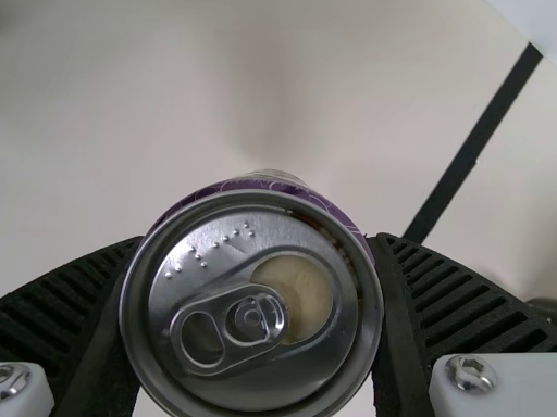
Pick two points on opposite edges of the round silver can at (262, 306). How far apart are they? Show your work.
True span ≈ 5.4 cm
Edges: (126, 345), (375, 275)
Apparent span = sqrt((375 - 126)^2 + (345 - 275)^2) = 259 px
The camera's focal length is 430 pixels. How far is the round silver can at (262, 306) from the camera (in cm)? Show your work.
Depth = focal length * true span / apparent span = 430 * 5.4 / 259 = 9.0 cm
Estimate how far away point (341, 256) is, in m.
0.092
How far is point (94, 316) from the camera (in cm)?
8.6
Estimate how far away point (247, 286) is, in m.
0.088
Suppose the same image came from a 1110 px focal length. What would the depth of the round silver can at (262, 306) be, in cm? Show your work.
Depth = focal length * true span / apparent span = 1110 * 5.4 / 259 = 23.1 cm
